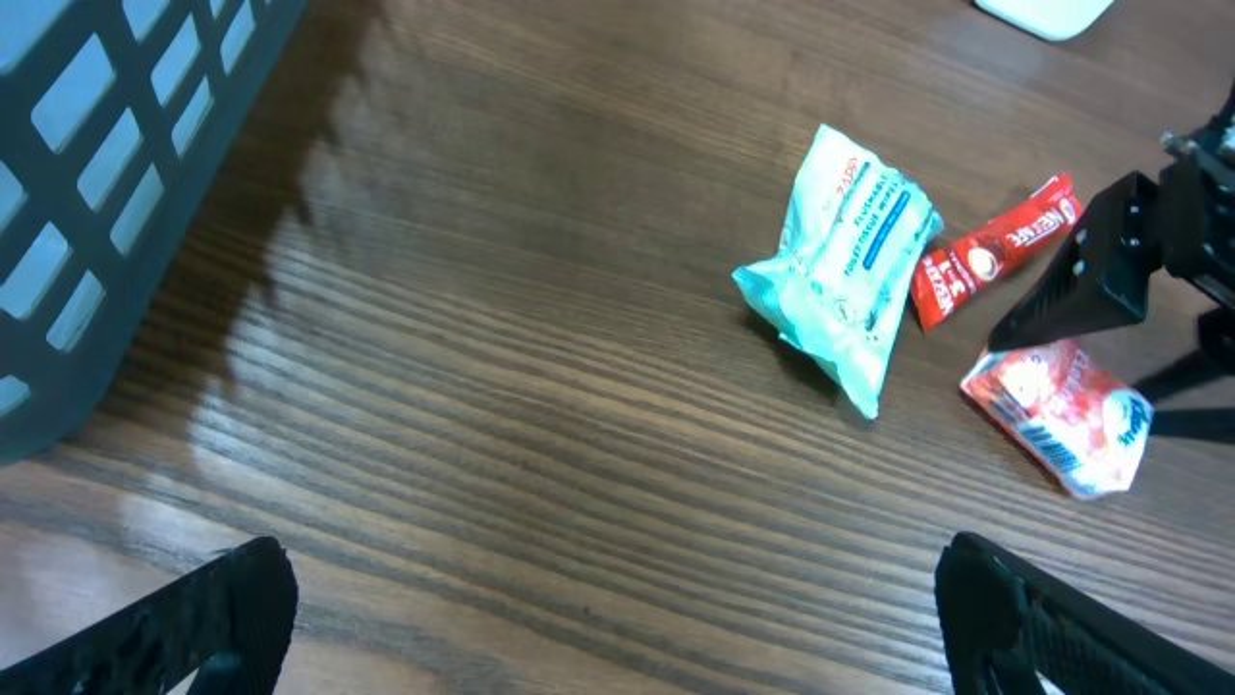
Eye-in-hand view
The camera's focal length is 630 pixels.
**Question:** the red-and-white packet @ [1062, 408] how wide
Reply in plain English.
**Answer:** The red-and-white packet @ [1062, 408]: about 2.0 inches.

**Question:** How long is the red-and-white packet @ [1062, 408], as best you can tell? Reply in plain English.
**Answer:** I make the red-and-white packet @ [1062, 408] about 3.0 inches.

